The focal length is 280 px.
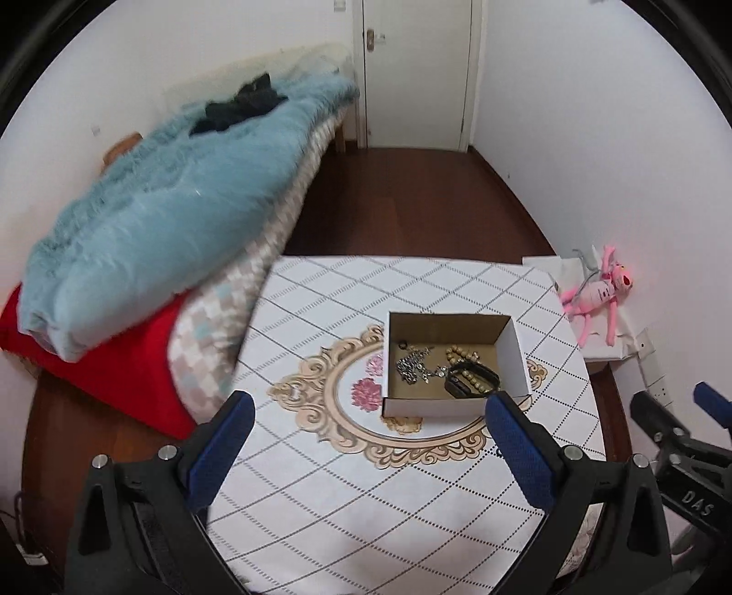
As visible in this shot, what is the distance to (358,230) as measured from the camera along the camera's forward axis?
130.6 cm

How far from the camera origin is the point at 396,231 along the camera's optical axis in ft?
4.274

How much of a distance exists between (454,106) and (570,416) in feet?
7.411

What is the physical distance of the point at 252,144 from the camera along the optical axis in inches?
22.96

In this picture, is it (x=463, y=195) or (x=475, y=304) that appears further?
(x=463, y=195)

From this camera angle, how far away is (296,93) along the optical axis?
113.4cm

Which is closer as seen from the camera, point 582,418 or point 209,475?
point 209,475

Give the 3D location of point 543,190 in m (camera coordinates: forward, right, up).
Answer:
(1.100, 0.868, 0.597)

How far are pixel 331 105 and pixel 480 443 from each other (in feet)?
5.114

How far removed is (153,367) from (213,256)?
216 mm

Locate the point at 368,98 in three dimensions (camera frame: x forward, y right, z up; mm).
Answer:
(1679, -2, 1604)

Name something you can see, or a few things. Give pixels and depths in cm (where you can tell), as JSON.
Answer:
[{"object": "white diamond-pattern cloth", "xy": [320, 494], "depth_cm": 27.9}, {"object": "open white cardboard box", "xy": [515, 355], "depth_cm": 32.8}, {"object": "pink plush toy", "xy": [600, 293], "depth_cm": 67.4}, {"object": "black watch", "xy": [471, 381], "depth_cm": 36.1}, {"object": "silver chain", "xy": [412, 366]}, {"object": "wooden bead bracelet", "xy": [458, 354]}]

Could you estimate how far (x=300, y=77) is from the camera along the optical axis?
137.8 cm

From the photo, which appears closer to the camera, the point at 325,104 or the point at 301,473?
the point at 301,473

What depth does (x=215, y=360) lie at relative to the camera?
393 millimetres

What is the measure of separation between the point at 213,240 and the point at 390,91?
1.991 m

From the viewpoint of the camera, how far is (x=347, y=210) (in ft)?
4.648

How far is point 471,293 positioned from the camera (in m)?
0.467
